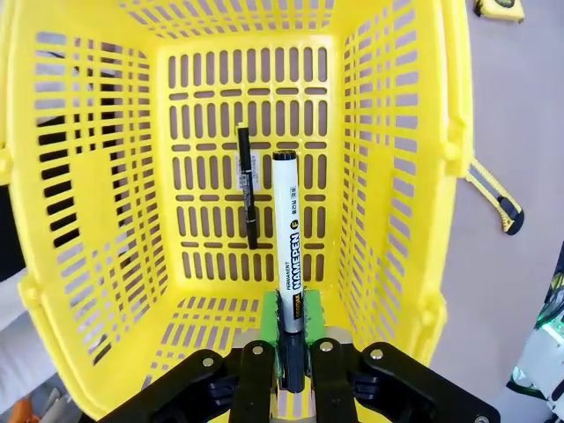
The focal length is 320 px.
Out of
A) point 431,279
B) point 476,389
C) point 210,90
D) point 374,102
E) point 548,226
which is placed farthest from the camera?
point 476,389

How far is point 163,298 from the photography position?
33.1 centimetres

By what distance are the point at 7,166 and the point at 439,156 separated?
236 millimetres

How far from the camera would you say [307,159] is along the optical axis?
316mm

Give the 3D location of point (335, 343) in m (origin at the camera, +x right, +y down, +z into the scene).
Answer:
(0.019, 0.045, 0.105)

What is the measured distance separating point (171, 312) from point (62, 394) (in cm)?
205.3

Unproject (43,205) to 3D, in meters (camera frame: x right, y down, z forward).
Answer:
(-0.157, -0.006, 0.170)

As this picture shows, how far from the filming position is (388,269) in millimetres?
197

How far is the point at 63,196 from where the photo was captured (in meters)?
0.189

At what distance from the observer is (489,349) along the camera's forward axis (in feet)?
1.270

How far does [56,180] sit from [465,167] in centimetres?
24.3

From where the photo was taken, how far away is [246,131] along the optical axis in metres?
0.296

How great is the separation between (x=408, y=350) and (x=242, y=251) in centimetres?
22.0

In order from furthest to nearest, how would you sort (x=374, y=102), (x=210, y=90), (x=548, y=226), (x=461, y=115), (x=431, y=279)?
(x=548, y=226) > (x=210, y=90) > (x=374, y=102) > (x=431, y=279) > (x=461, y=115)

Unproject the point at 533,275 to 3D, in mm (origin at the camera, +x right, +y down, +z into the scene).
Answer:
(362, 87, 347)

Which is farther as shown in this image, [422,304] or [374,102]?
[374,102]

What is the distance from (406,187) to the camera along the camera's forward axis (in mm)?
168

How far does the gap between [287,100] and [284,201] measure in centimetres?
20.5

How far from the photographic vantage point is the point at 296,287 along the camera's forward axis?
0.134 metres

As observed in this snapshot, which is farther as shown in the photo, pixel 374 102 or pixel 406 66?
pixel 374 102

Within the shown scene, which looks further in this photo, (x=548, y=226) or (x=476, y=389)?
(x=476, y=389)

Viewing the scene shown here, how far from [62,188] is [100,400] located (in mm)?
175

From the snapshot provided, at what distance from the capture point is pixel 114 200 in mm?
249
